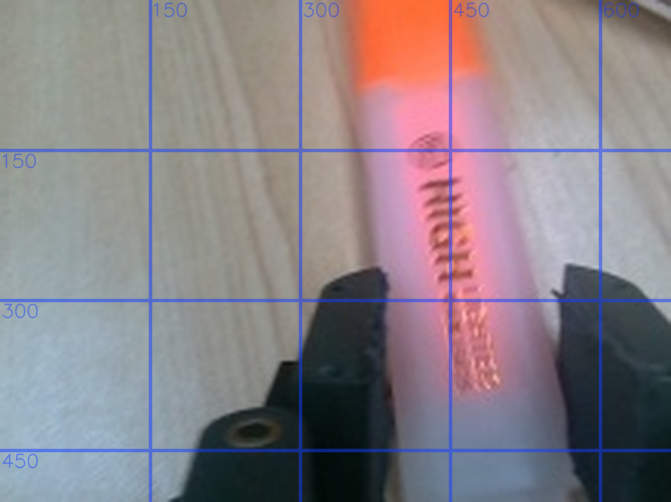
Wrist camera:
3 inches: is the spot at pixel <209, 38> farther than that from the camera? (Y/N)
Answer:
Y
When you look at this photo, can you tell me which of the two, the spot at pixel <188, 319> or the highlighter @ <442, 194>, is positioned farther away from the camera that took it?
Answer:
the spot at pixel <188, 319>
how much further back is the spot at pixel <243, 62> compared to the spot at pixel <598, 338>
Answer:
3.0 inches
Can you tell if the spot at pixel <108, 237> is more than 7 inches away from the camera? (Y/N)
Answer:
N
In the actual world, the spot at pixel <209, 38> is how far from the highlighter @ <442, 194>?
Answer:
3.1 inches
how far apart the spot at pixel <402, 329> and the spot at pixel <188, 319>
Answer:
1.9 inches
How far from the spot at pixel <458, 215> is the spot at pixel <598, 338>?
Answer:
1.1 inches
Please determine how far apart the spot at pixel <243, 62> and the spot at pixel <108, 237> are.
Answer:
1.9 inches
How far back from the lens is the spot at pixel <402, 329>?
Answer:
3.5 inches
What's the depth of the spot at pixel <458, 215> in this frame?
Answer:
3.7 inches
